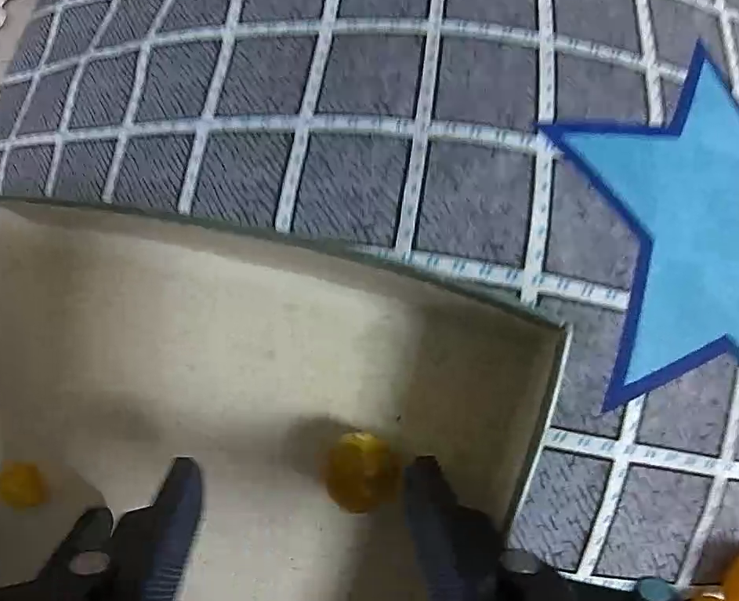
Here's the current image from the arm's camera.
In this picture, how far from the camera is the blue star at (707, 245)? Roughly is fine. 13 centimeters
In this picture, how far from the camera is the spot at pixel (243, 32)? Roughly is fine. 16 centimeters
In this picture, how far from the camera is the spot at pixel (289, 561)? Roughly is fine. 14 centimeters
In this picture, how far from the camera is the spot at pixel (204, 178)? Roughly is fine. 16 centimeters
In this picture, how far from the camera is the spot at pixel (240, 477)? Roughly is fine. 14 centimeters
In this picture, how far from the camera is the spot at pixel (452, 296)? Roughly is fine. 11 centimeters
